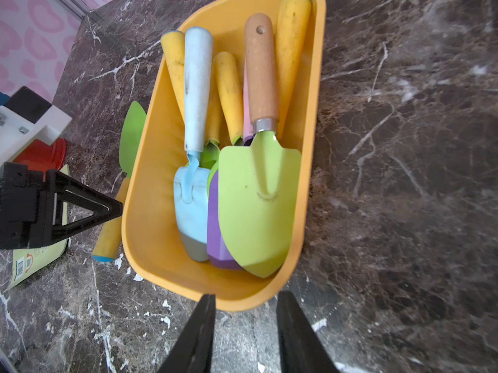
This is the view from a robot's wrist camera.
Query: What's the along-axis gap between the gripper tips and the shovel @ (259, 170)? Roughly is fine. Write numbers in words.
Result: Eight centimetres
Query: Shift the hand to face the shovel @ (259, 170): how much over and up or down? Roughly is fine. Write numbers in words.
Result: Right: one centimetre and up: three centimetres
